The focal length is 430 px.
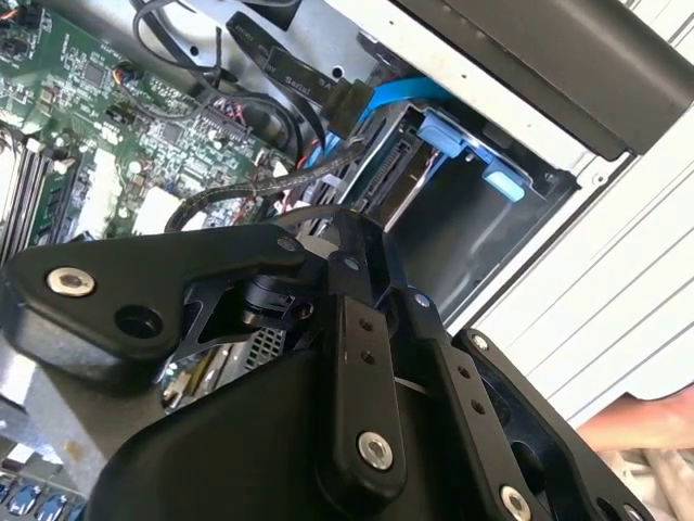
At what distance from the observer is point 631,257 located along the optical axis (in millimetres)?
346

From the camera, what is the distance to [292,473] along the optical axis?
0.064 meters

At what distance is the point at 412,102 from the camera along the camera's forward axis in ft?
0.517

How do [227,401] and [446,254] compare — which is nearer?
[227,401]

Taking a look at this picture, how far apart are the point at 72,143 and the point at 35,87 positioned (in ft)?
0.134

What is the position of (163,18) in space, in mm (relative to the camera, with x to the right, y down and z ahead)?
(-118, -156, 276)

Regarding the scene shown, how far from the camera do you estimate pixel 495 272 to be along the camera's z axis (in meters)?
0.178

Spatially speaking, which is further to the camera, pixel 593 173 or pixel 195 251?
pixel 593 173

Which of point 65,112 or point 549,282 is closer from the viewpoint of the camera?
point 65,112

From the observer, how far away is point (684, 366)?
516 millimetres

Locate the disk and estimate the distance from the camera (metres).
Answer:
(399,180), 0.174 metres

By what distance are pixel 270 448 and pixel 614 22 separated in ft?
0.501

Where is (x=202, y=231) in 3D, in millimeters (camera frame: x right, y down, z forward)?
(-33, -6, 99)

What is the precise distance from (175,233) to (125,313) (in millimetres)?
27

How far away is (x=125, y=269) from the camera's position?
0.254 feet

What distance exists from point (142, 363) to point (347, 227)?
91 millimetres

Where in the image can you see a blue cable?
(406,89)

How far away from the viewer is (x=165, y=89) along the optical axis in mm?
287

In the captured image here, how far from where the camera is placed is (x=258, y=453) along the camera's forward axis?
0.212 ft
